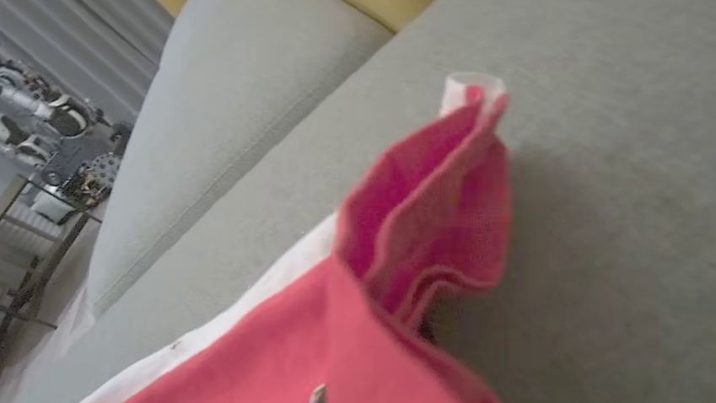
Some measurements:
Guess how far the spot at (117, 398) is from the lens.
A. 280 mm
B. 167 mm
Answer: B
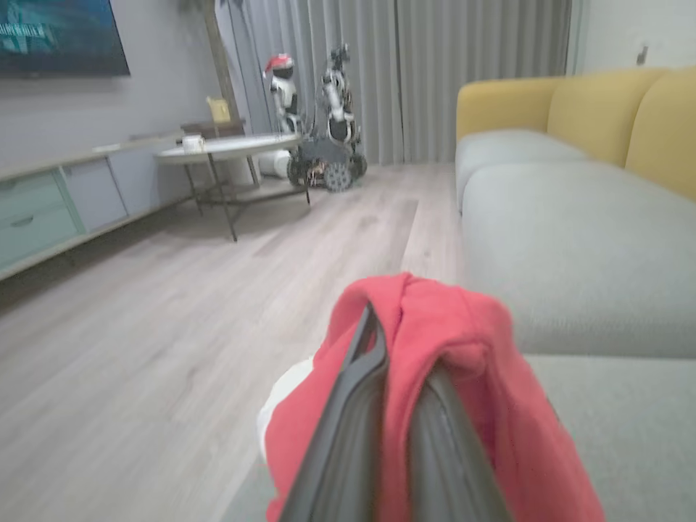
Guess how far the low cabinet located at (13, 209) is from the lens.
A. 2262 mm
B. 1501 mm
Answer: B
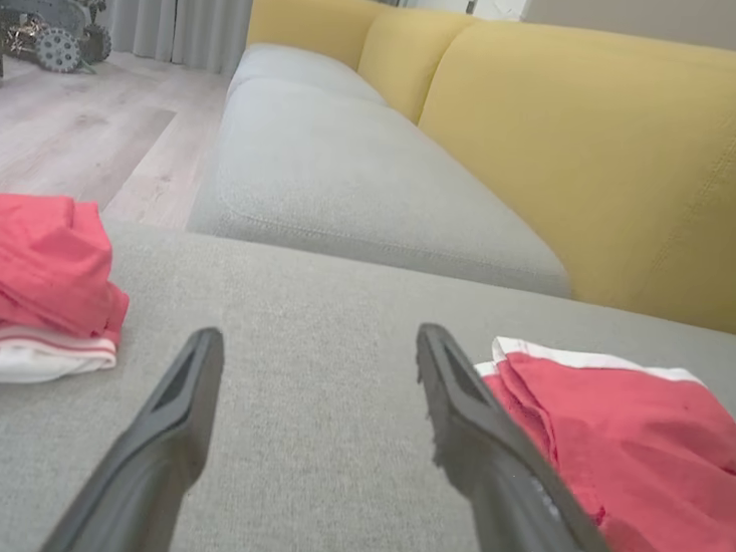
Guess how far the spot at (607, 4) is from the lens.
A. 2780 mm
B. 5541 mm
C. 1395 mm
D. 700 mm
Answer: C
